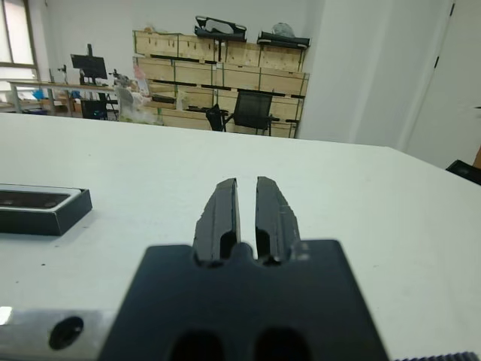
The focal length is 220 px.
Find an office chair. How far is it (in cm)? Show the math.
Position in the image: (252, 113)
Opposite edges: (249, 127), (259, 92)
Span in the image = √((259 − 249)² + (127 − 92)²) = 36 px
Physical span ≈ 40.9 cm
Distance from the camera = focal length × physical span / span in the image = 220 × 40.9 / 36 = 249.9 cm
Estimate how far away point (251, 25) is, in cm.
290.0
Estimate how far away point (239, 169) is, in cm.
39.1
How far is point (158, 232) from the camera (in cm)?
19.7
